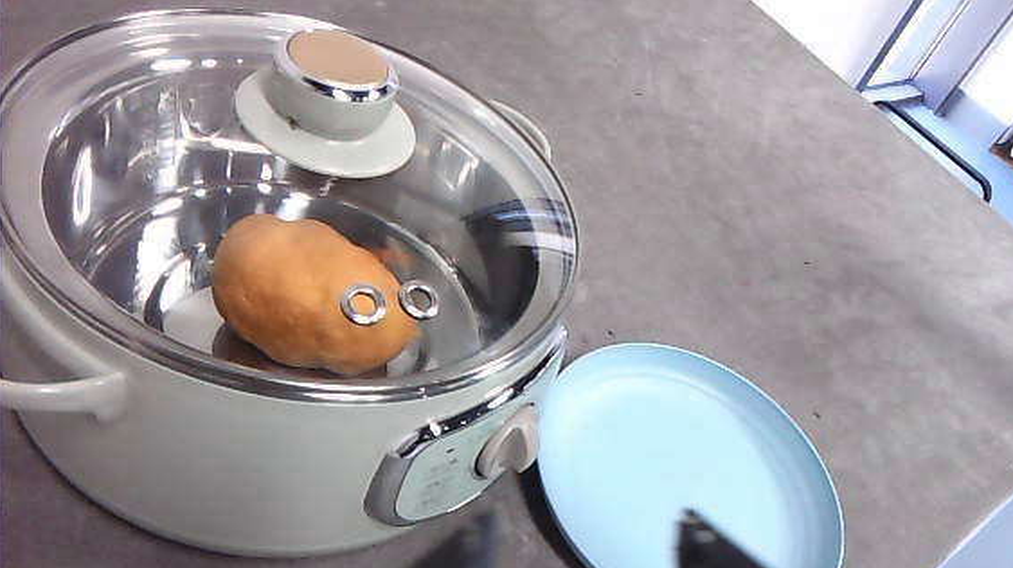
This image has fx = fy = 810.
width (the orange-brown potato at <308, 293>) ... 6.4 centimetres
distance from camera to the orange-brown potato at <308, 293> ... 35.1 centimetres
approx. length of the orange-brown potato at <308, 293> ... 9.0 centimetres
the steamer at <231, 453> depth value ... 30.4 centimetres
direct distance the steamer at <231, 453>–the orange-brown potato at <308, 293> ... 8.0 centimetres
